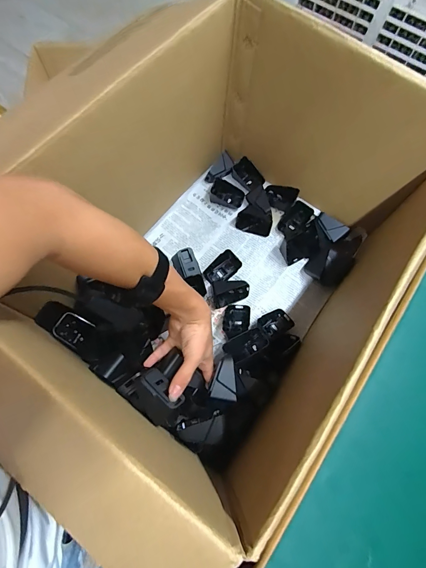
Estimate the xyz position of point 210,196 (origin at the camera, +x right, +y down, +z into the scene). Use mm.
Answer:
(-5, -194, 710)

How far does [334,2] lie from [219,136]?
347 mm

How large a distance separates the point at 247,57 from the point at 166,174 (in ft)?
0.77

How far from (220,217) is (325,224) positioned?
0.721ft

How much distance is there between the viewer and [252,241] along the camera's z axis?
678 millimetres

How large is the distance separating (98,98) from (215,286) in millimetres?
351

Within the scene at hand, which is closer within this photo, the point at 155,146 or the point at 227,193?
the point at 155,146

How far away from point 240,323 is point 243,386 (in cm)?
14.6

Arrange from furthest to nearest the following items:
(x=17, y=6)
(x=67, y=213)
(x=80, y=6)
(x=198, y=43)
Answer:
(x=80, y=6) → (x=17, y=6) → (x=198, y=43) → (x=67, y=213)

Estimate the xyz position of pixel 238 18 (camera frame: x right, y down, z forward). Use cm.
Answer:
(3.9, -39.2, 47.5)

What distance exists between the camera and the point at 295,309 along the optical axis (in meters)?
0.62

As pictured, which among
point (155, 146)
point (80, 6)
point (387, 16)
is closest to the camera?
point (155, 146)

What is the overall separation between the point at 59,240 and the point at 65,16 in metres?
2.54

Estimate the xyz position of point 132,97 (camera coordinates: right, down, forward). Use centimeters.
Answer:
(-10.4, -24.3, 41.7)

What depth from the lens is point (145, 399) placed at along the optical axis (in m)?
0.45

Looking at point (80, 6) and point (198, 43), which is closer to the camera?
point (198, 43)

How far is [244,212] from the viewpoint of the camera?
65.8 centimetres

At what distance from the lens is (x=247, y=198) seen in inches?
27.28

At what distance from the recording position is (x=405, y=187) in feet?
1.67

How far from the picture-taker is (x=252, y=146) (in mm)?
672

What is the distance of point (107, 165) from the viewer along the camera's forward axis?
0.46 meters

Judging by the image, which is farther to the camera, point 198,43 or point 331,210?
point 331,210

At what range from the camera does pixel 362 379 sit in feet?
1.05
